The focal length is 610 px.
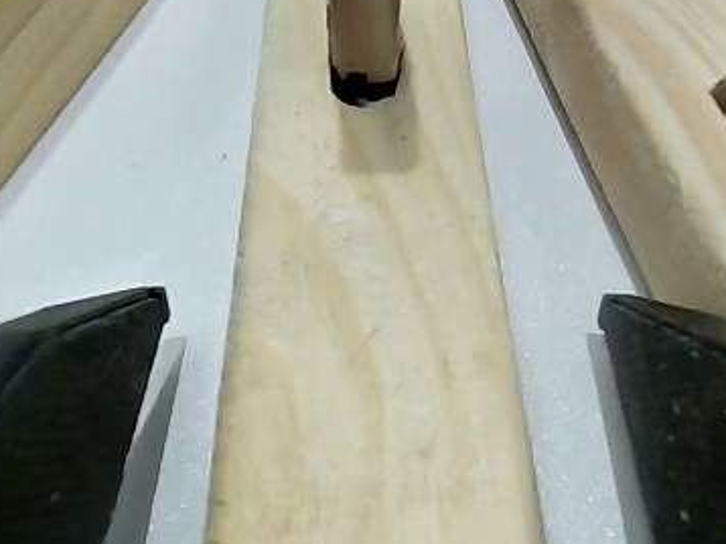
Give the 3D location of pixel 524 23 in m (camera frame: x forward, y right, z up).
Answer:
(0.136, 0.036, 0.056)

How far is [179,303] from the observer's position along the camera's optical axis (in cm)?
10.5

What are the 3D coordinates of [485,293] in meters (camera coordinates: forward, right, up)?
(0.083, 0.017, -0.003)

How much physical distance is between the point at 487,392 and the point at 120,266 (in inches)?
2.66

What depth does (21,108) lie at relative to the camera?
120mm

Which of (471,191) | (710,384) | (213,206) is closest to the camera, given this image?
(710,384)

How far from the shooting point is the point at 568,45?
114mm

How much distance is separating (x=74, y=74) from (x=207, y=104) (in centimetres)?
2.8

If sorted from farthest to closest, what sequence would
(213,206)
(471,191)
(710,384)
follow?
(213,206), (471,191), (710,384)

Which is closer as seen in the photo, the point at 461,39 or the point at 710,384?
the point at 710,384

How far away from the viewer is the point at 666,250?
0.305 ft

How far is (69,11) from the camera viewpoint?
127mm

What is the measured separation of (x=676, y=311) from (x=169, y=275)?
8.0cm

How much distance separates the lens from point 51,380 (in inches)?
2.77

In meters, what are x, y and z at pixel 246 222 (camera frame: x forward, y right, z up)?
(0.091, -0.017, 0.007)

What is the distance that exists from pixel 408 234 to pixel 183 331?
0.137 ft

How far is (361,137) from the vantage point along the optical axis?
9.7cm

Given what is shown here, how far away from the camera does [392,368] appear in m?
0.078

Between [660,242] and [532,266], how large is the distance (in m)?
0.020

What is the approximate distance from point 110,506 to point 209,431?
0.016 m

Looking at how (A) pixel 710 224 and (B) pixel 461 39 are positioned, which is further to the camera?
(B) pixel 461 39

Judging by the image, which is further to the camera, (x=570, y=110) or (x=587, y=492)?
(x=570, y=110)

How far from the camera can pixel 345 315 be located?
0.082 metres
